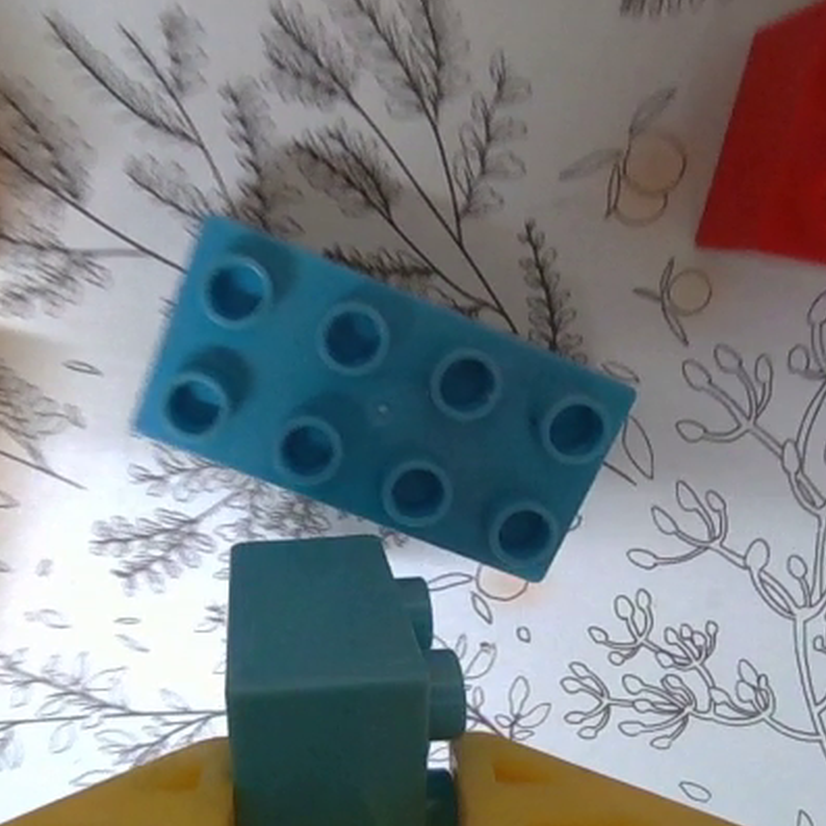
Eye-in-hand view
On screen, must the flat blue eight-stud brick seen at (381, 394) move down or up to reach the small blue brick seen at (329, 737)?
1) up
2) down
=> 2
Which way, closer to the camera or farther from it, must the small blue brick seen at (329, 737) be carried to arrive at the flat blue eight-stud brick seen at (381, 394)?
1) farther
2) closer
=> 1
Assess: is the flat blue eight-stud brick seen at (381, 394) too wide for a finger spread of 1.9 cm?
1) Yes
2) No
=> 1
